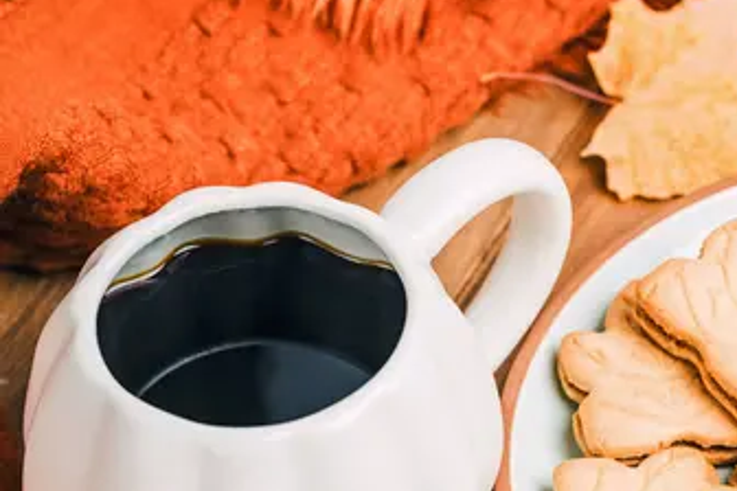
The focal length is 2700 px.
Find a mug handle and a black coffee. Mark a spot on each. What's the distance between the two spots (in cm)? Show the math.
Mug handle: at (525, 237), depth: about 67.4 cm
Black coffee: at (251, 329), depth: about 63.9 cm
Gap in the image plane: about 7.1 cm
Depth gap = 67.4 - 63.9 = 3.5 cm
Distance = sqrt(gap in the image plane^2 + depth gap^2) = sqrt(7.1^2 + 3.5^2) = 7.9 cm
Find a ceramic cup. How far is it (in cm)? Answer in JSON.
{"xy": [305, 483], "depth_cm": 60.0}
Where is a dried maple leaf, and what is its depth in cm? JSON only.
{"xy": [698, 95], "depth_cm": 77.1}
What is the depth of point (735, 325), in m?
0.67
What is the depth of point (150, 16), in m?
0.76
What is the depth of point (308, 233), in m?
0.63
